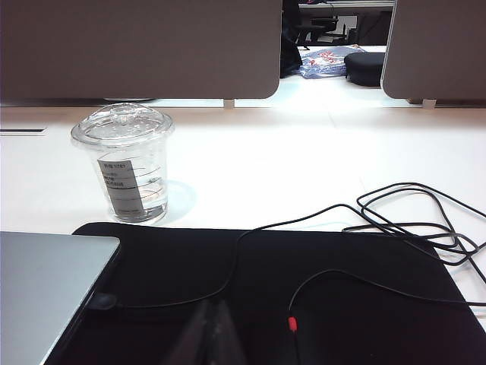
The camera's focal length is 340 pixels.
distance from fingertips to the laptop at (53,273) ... 9.5 in
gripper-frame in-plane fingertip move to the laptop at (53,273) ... left: 6.0 in, down: 5.1 in
